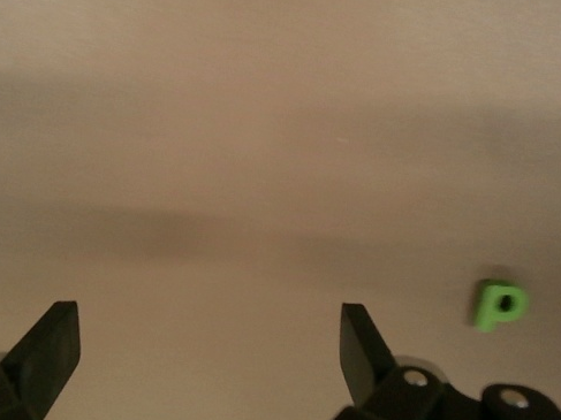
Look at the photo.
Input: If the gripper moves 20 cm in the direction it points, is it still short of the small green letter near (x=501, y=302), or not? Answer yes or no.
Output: no
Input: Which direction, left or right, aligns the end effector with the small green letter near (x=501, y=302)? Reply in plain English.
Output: To line up with the small green letter near (x=501, y=302), the gripper must shift right.
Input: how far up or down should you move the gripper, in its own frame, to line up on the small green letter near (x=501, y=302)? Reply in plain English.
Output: The up/down offset of the small green letter near (x=501, y=302) from the tool axis, in the gripper frame, is 3.5 cm down.
